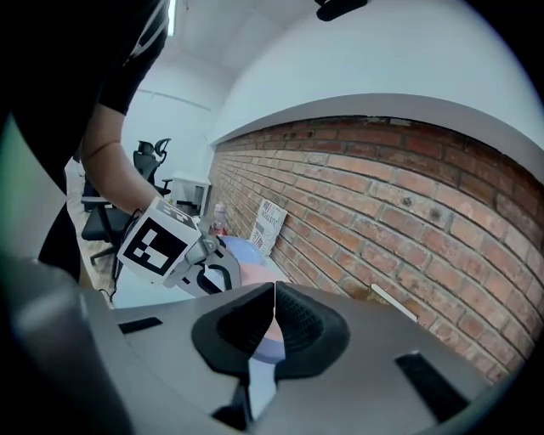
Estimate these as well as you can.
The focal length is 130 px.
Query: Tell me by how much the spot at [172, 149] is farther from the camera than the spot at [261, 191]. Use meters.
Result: 1.16
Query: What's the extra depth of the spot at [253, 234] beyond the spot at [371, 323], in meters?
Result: 0.70
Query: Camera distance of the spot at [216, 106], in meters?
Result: 2.08
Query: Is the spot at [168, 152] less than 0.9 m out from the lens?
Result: No.
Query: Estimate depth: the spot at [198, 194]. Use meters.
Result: 2.44
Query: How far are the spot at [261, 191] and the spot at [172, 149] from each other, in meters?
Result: 2.56
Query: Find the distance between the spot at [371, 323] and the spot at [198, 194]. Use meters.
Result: 2.95
